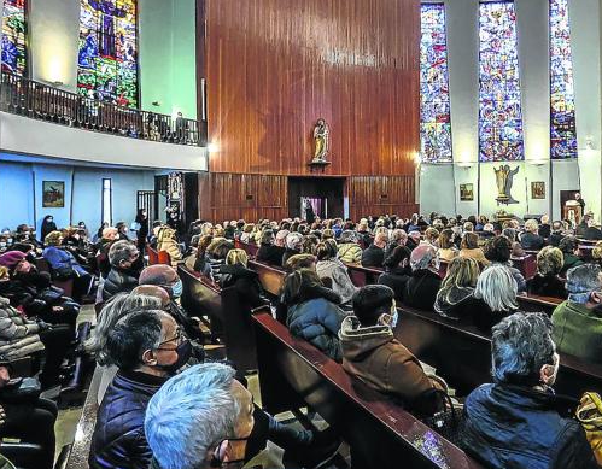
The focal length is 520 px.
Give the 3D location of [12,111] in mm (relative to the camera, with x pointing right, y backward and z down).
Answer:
(-5033, -9248, -2143)

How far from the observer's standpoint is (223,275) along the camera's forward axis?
493cm

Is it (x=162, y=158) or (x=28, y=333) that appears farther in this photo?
(x=162, y=158)

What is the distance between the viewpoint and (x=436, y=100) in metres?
21.5

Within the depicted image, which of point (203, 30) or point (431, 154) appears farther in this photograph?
point (431, 154)

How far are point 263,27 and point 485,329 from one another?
1445 centimetres

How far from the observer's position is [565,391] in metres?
2.41

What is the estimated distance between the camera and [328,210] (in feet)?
57.0

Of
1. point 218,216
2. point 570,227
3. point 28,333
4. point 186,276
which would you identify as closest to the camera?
point 28,333

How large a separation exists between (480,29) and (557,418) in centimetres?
2293

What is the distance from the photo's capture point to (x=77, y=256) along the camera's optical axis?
8.06 metres

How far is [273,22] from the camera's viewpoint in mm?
15834

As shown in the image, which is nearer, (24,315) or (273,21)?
(24,315)

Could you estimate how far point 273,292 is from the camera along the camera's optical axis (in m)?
6.18

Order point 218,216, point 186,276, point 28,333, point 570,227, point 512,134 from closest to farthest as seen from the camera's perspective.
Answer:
point 28,333, point 186,276, point 570,227, point 218,216, point 512,134

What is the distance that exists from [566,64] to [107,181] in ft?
57.4

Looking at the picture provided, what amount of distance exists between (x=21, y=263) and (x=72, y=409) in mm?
1876

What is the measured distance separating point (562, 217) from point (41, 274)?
19.3 m

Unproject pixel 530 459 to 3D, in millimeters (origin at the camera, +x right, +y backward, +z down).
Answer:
(664, -1485, 653)

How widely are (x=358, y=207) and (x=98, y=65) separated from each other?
28.6ft

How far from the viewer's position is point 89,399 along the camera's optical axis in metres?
2.53

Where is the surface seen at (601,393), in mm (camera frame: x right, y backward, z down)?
(1293, -2213, 686)

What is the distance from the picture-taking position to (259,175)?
15.5 m
